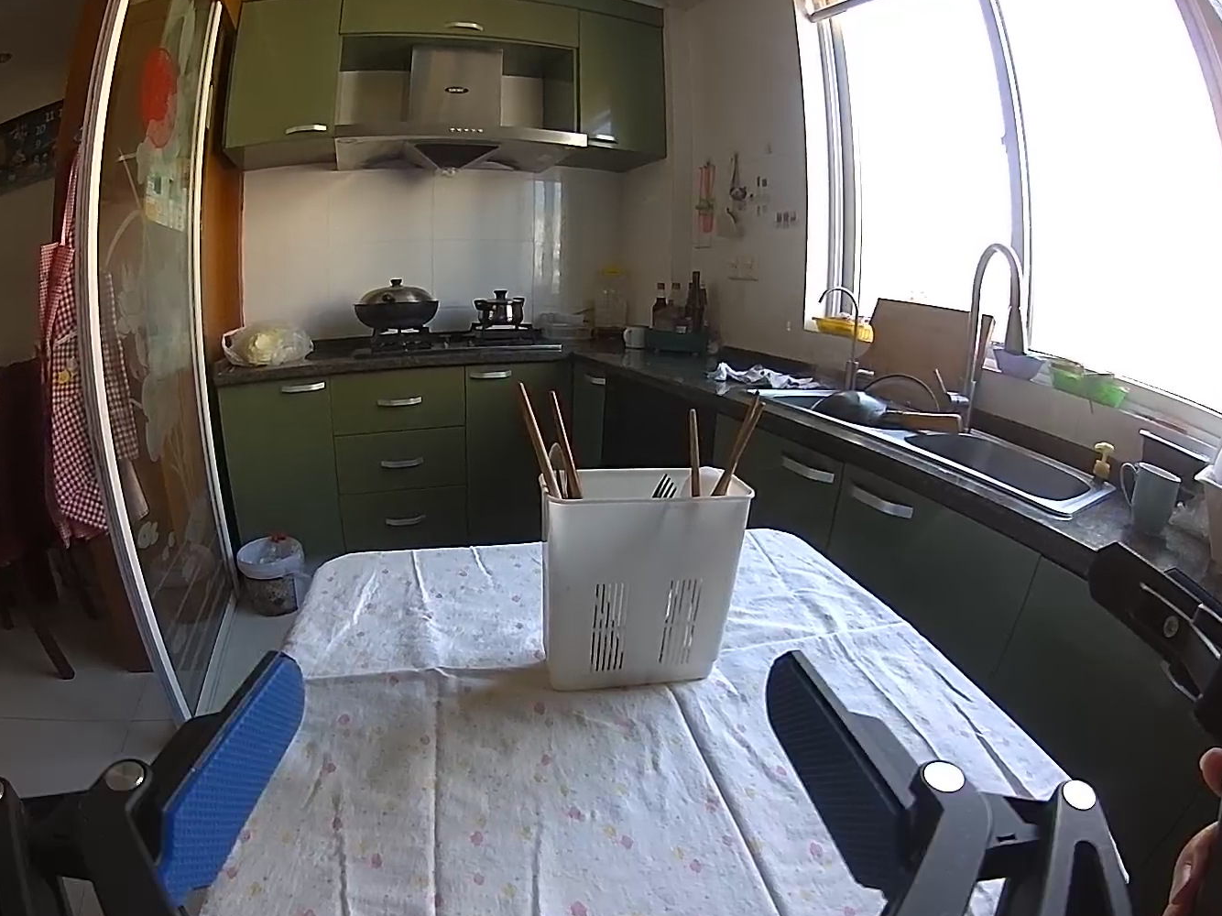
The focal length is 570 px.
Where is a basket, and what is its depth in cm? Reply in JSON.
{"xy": [638, 569], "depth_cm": 37.9}
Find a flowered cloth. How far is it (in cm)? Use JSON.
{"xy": [470, 858], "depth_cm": 27.1}
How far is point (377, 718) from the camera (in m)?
0.382
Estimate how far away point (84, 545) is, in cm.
120.9
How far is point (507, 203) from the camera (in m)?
2.281
